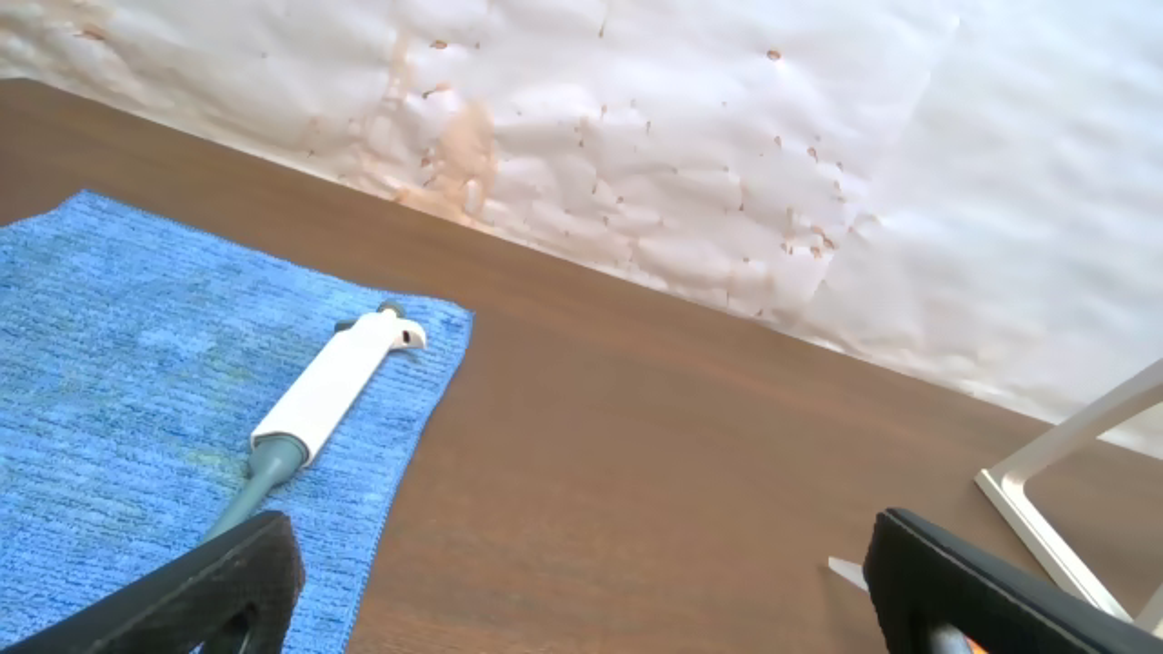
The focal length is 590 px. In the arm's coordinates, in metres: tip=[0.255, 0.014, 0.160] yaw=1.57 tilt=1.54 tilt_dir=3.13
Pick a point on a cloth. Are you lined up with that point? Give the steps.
Cloth: at (109, 418)
Going straight down, the gripper lands: below the picture
Offset right in the picture: about -0.185 m
Offset up in the picture: about 0.141 m
Picture right, in the arm's axes = (cos(yaw), sin(yaw)) = (cos(1.57), sin(1.57)) = (0.001, 1.000)
Picture up, in the arm's axes = (-sin(yaw), cos(yaw)) = (-1.000, 0.001)
Move = offset right * picture right + offset up * picture up = -0.185 * (0.001, 1.000) + 0.141 * (-1.000, 0.001) = (-0.141, -0.185) m
Target = tip + move = (0.255, 0.014) + (-0.141, -0.185) = (0.114, -0.171) m
Distance to move = sqrt((-0.141)^2 + (-0.185)^2) = 0.233 m
Lined up (within 0.02 m)? 0.233 >= 0.02, so no
